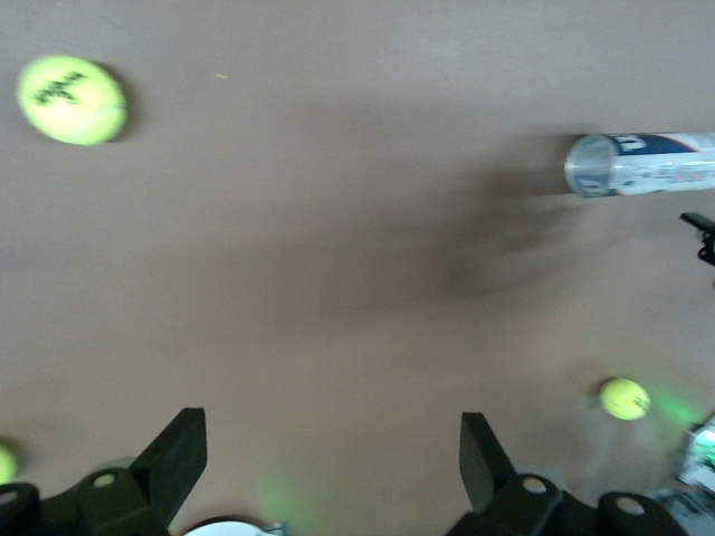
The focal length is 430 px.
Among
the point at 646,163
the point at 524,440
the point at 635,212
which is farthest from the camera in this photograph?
the point at 524,440

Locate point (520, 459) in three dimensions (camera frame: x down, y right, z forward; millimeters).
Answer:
(335, 285, 771)

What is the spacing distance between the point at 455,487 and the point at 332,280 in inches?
18.63

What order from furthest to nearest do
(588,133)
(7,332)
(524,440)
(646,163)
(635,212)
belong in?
(524,440), (635,212), (588,133), (646,163), (7,332)

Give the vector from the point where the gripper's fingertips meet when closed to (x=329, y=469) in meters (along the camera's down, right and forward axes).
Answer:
(0.233, -0.038, 0.482)

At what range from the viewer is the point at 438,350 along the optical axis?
613mm

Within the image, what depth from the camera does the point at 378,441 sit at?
0.652 m

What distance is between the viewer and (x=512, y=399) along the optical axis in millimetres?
699

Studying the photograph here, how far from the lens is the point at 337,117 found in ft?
1.477

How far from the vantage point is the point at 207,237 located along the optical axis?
46.0 centimetres

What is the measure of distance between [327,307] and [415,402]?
0.720 ft

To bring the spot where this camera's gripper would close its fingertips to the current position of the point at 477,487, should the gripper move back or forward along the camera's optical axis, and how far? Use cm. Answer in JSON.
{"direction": "back", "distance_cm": 3.7}

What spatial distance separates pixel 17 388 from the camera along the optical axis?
1.529ft

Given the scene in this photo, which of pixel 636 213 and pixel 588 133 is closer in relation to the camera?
pixel 588 133

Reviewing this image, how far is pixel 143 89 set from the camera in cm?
39.2

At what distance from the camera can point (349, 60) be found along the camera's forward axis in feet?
1.414

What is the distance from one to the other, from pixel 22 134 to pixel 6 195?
0.060 meters

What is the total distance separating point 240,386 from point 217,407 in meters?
0.040

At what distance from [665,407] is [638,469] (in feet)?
0.545

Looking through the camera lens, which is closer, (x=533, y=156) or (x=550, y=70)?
(x=550, y=70)

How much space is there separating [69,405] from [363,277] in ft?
1.212

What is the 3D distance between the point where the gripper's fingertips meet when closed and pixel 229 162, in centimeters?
34.6

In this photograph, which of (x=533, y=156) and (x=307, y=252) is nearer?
(x=307, y=252)

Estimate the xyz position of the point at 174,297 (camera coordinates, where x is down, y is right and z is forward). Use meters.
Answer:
(0.027, -0.205, 0.476)

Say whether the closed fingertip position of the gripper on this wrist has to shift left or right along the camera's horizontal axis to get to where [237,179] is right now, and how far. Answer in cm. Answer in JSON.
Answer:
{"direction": "left", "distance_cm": 11.7}

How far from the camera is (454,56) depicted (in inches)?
18.07

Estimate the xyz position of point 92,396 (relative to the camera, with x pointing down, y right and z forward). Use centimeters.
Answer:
(14.3, -31.0, 49.4)
